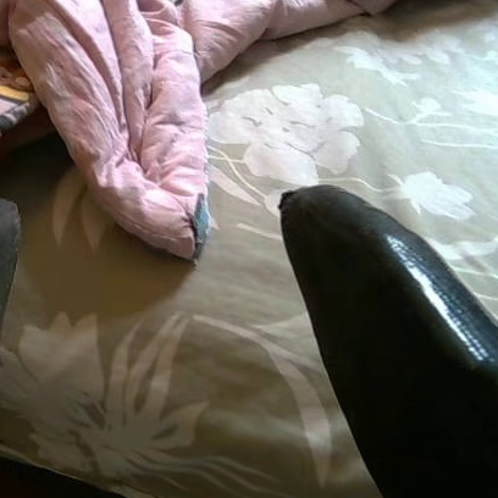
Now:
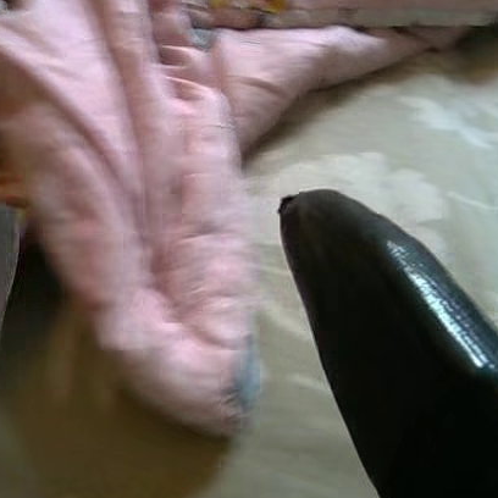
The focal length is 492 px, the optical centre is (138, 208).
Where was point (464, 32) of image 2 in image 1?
[390, 0]
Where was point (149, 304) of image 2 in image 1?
[128, 162]
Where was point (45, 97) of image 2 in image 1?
[51, 9]
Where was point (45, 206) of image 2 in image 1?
[49, 89]
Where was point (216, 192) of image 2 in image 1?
[182, 97]
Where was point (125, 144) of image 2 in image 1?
[110, 53]
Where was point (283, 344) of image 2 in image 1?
[232, 205]
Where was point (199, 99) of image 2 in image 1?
[170, 33]
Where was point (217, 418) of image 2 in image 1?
[179, 240]
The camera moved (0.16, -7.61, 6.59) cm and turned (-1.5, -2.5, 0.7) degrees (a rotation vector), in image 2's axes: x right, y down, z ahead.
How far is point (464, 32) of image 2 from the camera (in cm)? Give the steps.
Same point in image 1: (390, 0)
Lens distortion: small
Corrected for the turn = (390, 0) rotated by (1.5, 2.5, -0.7) degrees = (418, -24)
Parallax in y = -24 - 32 = -56 px
Pixels from centre = -24 - 208 = -232 px
Depth = (focal length × move down - pixels from centre × move ahead) / parallax = (492 × (-7.61) - (-232) × 6.59) / (-56) = (-3744.12 - (-1528.88)) / (-56) = -2215.24 / (-56) = 39.6 cm
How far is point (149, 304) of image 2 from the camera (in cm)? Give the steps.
Same point in image 1: (128, 162)
Lens distortion: small
Corrected for the turn = (128, 162) rotated by (1.5, 2.5, -0.7) degrees = (149, 149)
Parallax in y = 149 - 304 = -155 px
Pixels from centre = 149 - 208 = -59 px
Depth = (focal length × move down - pixels from centre × move ahead) / parallax = (492 × (-7.61) - (-59) × 6.59) / (-155) = (-3744.12 - (-388.81)) / (-155) = -3355.31 / (-155) = 21.6 cm
